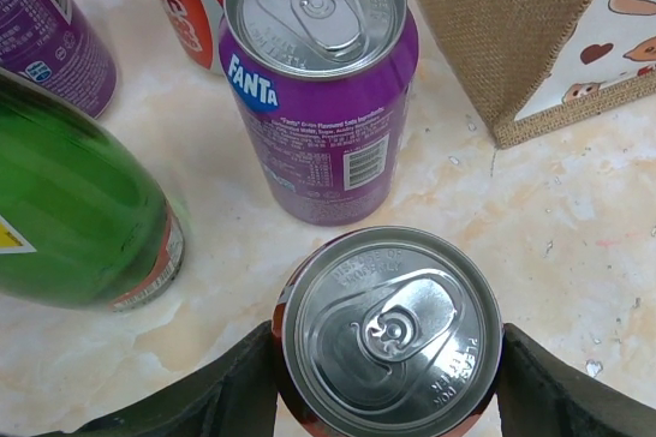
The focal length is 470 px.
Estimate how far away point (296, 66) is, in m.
0.14
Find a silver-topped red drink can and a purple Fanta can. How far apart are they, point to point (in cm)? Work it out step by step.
Silver-topped red drink can: pixel (388, 324), depth ≈ 11.9 cm
Purple Fanta can: pixel (323, 95), depth ≈ 13.9 cm
Difference in the image plane ≈ 6.9 cm
Depth difference = 13.9 − 11.9 = 2.0 cm
Total distance = √(difference in the image plane² + depth difference²) = √(6.9² + 2.0²) = 7.2 cm
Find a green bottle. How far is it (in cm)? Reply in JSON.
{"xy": [70, 191], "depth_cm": 14.0}
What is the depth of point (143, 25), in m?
0.26
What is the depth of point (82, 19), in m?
0.21
